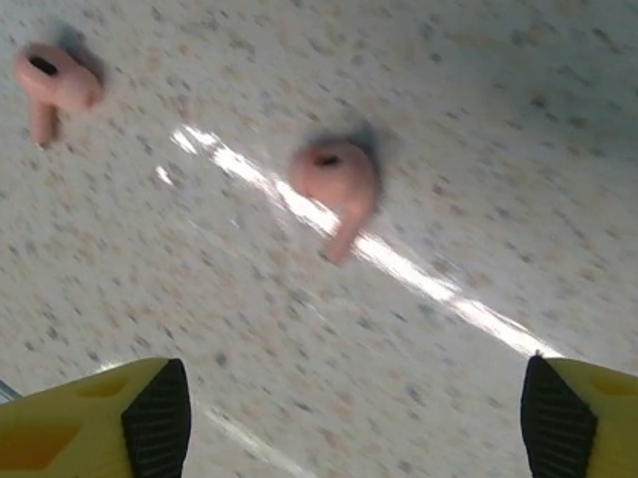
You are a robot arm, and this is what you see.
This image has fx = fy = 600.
In the pointing direction, the distance still to close between the jaws and the tiny salmon-pink stemmed earbud at <55, 83> is 0.085 m.
The horizontal offset in the image from the tool tip to the tiny salmon-pink stemmed earbud at <55, 83> is 0.080 m to the left.
In the gripper frame, the vertical correction needed to align with the tiny salmon-pink stemmed earbud at <55, 83> is 0.021 m up.
